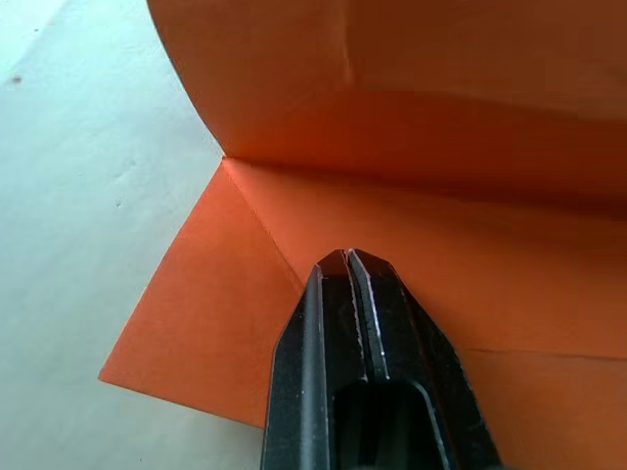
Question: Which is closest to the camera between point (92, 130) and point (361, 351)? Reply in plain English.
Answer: The nearer one is point (361, 351).

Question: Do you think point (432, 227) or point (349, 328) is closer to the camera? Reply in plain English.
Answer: The nearer one is point (349, 328).

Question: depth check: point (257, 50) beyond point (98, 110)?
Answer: no

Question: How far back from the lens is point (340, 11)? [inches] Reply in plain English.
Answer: 2.6 inches from the camera.

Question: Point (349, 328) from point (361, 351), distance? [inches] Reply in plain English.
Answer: It comes to 0.2 inches.

